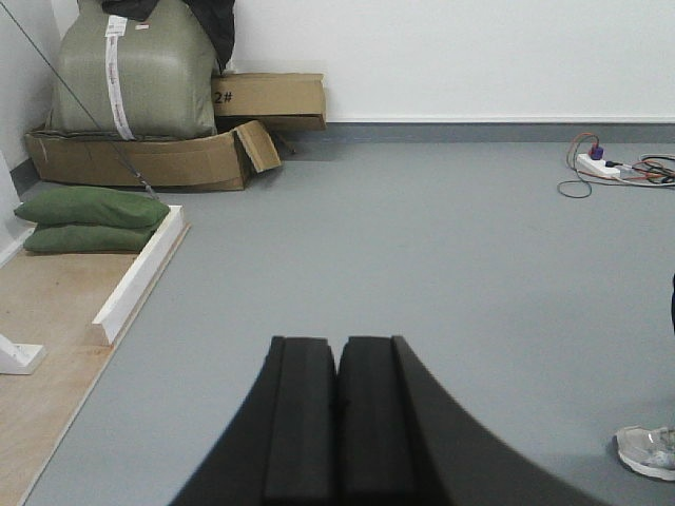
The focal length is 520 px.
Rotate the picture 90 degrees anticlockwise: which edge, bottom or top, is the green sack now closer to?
Bottom.

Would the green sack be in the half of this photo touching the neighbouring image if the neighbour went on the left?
Yes.

